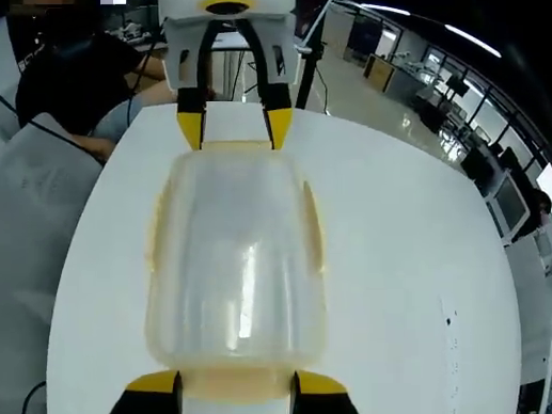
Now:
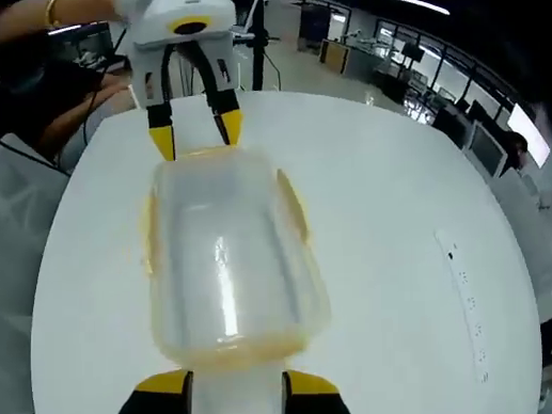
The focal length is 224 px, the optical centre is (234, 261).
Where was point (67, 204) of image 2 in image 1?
[98, 194]
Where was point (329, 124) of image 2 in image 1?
[364, 159]
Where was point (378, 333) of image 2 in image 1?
[362, 373]
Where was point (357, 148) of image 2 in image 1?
[385, 192]
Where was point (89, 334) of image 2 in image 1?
[112, 333]
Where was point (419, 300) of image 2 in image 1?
[404, 351]
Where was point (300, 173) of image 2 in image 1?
[329, 212]
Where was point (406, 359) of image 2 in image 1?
[380, 398]
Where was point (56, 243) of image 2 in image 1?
[83, 234]
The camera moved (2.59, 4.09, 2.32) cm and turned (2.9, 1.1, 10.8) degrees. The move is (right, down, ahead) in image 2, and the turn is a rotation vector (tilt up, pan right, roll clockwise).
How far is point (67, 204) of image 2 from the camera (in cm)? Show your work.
Match in image 1: (98, 194)
Lens distortion: too large to triangulate
Depth ~ 26.7 cm
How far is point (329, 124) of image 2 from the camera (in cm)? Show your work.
Match in image 1: (364, 159)
Lens distortion: too large to triangulate
Depth ~ 35.8 cm
